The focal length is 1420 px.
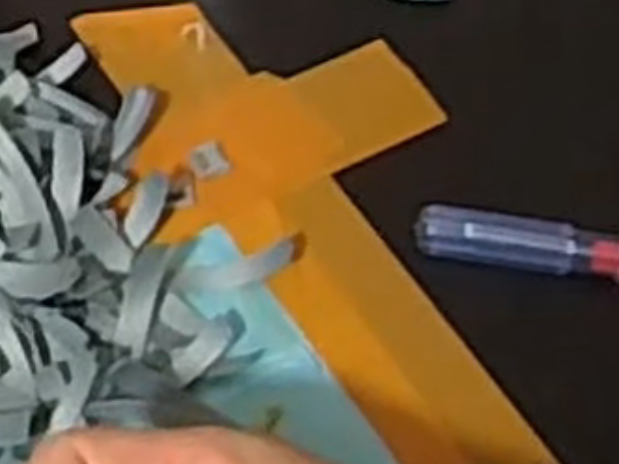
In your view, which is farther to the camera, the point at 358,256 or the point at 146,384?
the point at 358,256

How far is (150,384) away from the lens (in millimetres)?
412

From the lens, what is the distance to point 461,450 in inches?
16.48

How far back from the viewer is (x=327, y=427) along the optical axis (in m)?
0.419

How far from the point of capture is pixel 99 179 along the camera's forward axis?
17.72 inches

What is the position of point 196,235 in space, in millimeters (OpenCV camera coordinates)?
(-36, 1, 457)

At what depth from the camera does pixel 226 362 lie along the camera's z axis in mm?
425

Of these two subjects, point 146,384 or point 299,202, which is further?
point 299,202

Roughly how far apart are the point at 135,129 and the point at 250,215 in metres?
0.048

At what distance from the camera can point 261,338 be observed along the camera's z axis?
434mm

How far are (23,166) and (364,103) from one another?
12.4 cm

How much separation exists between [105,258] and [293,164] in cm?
7.4

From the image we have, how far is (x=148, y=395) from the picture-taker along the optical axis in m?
0.411

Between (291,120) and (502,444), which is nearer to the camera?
(502,444)

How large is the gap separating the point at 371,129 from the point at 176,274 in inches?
3.50

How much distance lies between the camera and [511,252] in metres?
0.454

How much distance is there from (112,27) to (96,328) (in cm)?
13.4

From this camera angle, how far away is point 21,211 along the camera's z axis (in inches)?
16.94

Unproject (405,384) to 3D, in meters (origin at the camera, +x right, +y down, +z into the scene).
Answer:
(0.029, 0.046, 0.431)

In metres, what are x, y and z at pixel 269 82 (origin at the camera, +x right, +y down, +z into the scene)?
(-0.014, -0.052, 0.494)

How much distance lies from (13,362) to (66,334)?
0.69 inches
